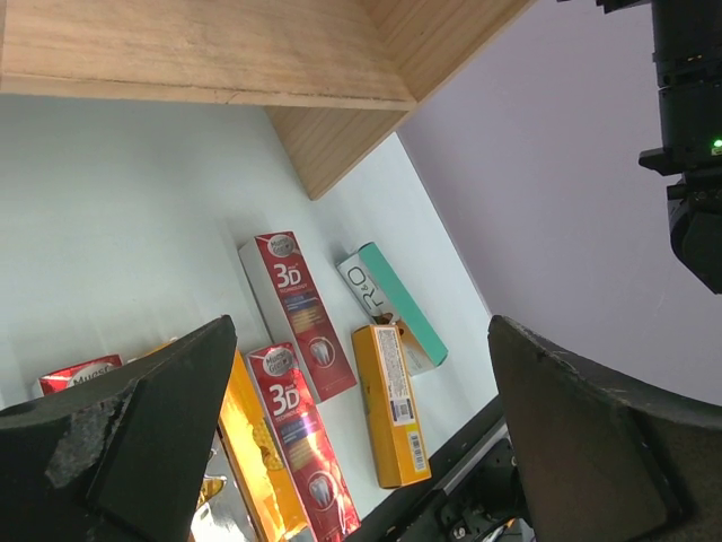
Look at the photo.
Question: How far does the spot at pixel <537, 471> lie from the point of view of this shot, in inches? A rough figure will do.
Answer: The camera is 4 in from the spot at pixel <537, 471>.

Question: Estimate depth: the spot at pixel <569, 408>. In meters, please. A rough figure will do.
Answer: Around 0.09 m.

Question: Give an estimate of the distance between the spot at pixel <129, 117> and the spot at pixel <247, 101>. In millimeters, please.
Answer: I'd say 252 mm.

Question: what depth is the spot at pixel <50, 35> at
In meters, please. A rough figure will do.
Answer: I'd estimate 0.23 m.

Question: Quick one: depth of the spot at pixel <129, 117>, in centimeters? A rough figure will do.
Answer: About 49 cm.

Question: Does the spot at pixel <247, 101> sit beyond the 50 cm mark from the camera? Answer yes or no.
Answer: no

